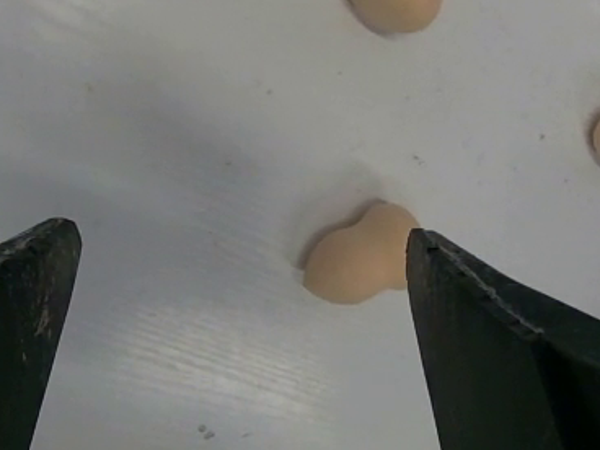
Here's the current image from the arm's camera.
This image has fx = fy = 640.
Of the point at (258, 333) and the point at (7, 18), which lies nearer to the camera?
the point at (7, 18)
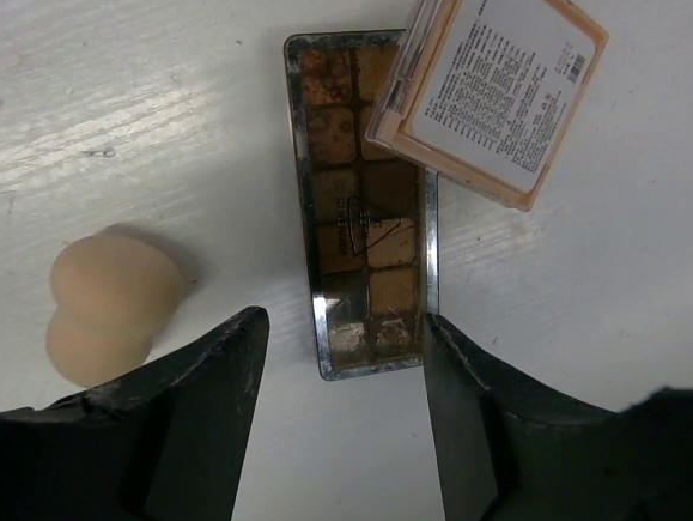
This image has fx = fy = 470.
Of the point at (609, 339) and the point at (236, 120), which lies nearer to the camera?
the point at (236, 120)
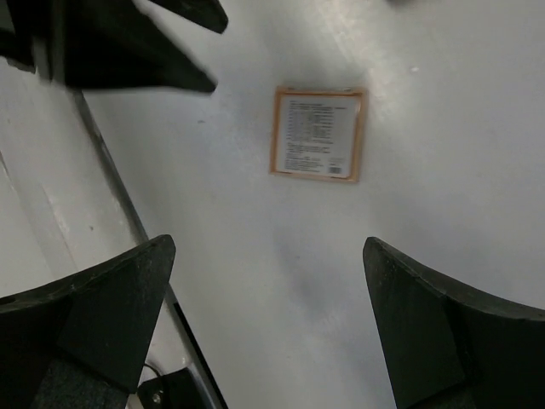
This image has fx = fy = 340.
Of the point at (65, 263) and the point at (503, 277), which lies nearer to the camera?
the point at (503, 277)
